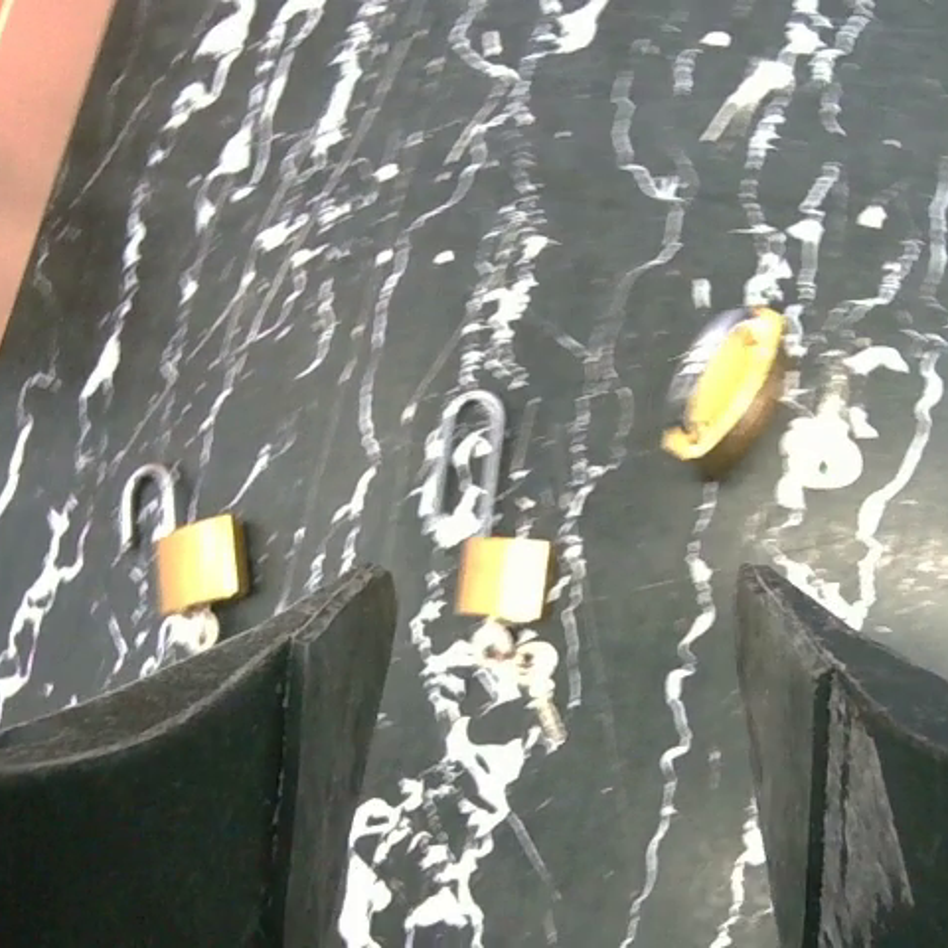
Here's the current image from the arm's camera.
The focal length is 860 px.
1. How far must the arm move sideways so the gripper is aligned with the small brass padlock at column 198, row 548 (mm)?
left: 145
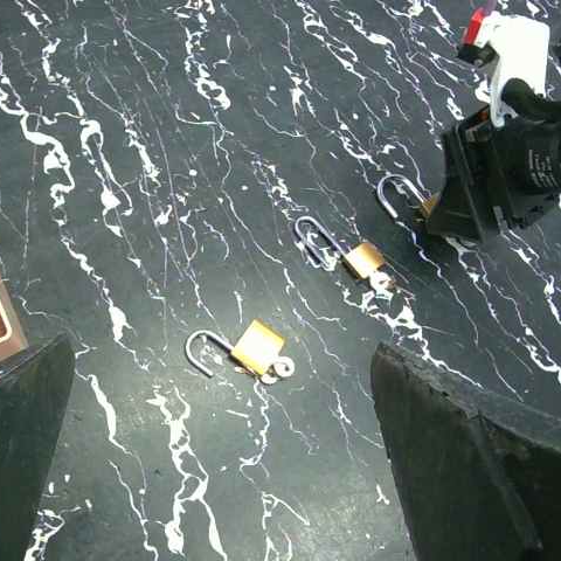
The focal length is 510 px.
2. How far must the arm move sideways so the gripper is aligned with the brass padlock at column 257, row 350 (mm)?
right: 27
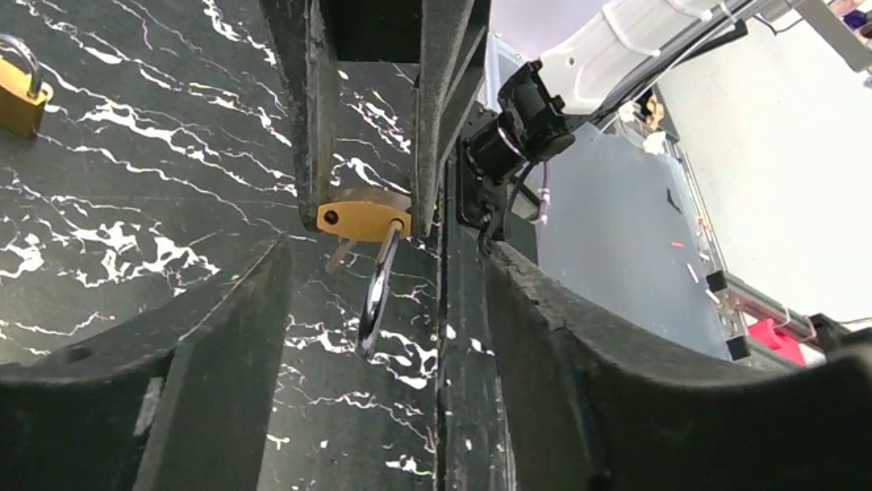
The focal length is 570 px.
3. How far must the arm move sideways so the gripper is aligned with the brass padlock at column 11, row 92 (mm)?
left: 239
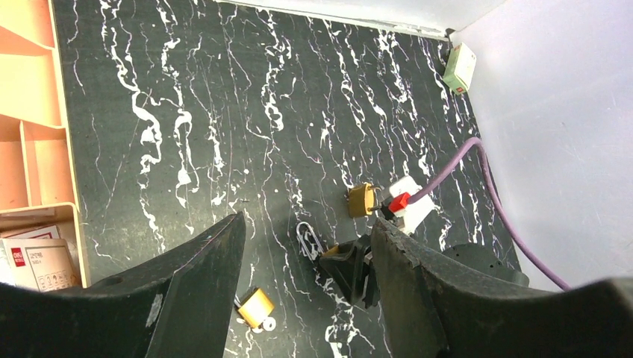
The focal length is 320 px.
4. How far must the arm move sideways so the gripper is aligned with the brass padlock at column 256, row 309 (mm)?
left: 62
